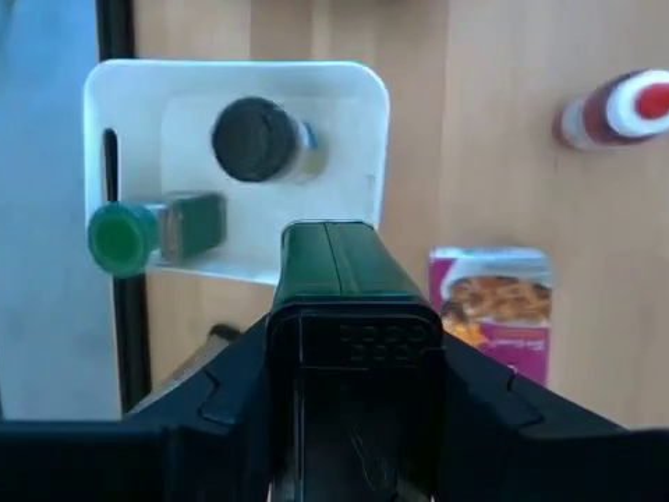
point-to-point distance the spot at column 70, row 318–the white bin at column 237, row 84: 1447mm
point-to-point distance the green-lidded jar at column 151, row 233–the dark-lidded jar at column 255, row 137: 88mm
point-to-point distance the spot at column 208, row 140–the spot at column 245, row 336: 292mm
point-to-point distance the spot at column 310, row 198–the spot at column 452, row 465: 278mm
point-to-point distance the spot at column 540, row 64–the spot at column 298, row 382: 300mm
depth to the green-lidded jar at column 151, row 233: 259mm
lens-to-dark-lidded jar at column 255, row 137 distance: 231mm
